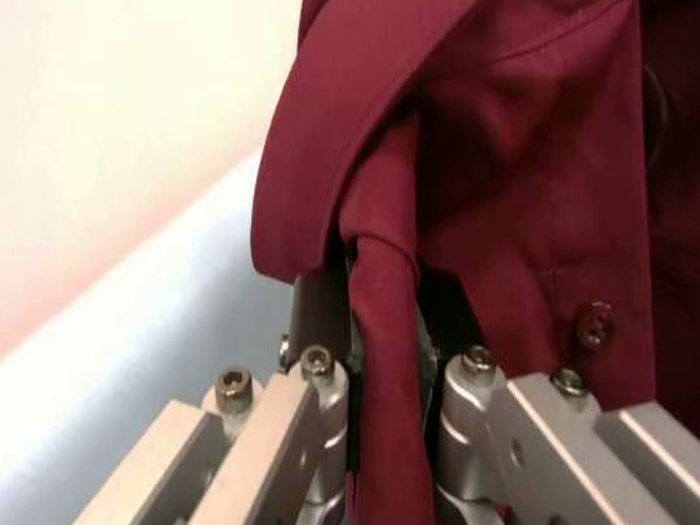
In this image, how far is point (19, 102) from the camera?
345mm

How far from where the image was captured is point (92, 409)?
0.302 meters

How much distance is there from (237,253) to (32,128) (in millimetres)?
197

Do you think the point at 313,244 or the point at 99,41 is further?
the point at 99,41

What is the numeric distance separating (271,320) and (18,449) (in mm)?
232

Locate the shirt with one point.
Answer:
(499, 150)

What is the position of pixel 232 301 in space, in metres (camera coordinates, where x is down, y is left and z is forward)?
(0.028, 0.114, 0.401)

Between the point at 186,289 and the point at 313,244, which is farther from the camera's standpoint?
the point at 186,289

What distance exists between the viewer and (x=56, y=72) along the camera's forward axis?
14.49 inches

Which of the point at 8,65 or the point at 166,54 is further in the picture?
the point at 166,54

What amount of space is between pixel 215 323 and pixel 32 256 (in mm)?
172

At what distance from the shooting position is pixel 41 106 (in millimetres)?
360

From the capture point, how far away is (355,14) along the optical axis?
0.406ft

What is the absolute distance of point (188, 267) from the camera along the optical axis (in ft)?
1.236

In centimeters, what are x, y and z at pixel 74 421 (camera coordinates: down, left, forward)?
(8.7, 20.2, 29.3)

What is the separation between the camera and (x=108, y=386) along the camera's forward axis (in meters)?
0.313

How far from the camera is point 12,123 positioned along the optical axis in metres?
0.342

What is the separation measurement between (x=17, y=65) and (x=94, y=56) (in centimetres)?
7.0
